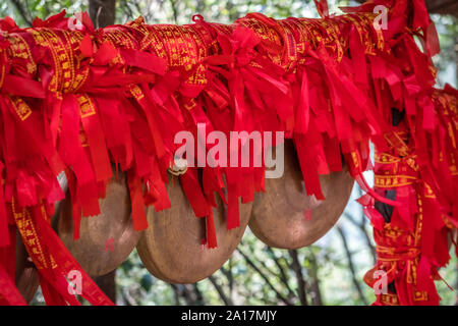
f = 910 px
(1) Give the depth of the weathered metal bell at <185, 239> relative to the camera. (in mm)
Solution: about 2424 millimetres
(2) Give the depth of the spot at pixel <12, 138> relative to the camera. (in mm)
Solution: about 2012 millimetres
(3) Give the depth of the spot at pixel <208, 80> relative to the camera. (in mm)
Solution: about 2300 millimetres
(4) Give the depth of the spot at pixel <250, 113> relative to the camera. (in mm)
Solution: about 2377 millimetres
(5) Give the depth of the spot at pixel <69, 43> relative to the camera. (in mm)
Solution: about 2088 millimetres
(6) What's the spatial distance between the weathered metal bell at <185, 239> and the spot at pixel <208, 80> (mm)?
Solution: about 435 millimetres
